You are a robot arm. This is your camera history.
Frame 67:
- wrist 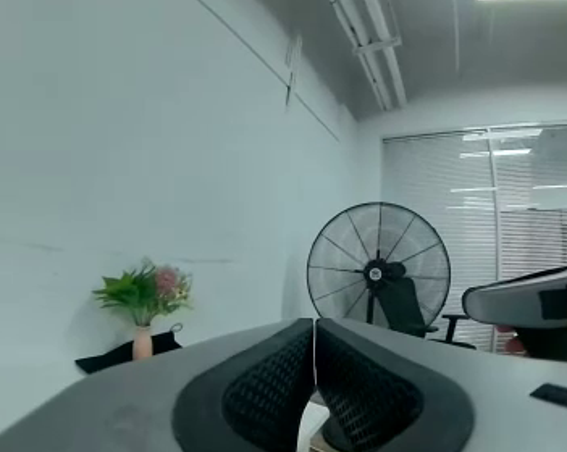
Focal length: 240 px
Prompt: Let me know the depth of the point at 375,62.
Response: roughly 164.2 centimeters

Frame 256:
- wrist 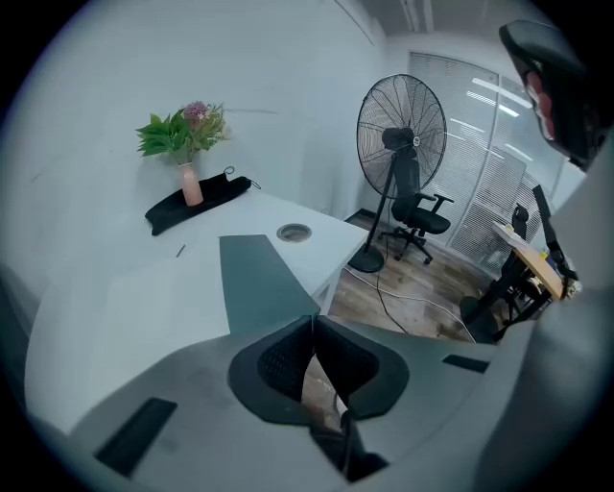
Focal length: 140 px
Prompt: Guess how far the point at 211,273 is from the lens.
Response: roughly 18.2 centimeters

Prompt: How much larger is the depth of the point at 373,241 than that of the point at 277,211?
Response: roughly 122.4 centimeters

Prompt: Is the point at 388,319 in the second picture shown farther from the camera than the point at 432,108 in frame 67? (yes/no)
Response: no

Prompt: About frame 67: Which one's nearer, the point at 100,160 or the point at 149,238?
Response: the point at 100,160

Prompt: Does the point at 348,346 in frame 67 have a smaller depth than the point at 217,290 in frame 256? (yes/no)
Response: yes

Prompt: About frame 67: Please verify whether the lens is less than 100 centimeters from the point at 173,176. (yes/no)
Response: yes

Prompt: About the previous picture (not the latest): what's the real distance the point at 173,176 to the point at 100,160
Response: roughly 25.3 centimeters

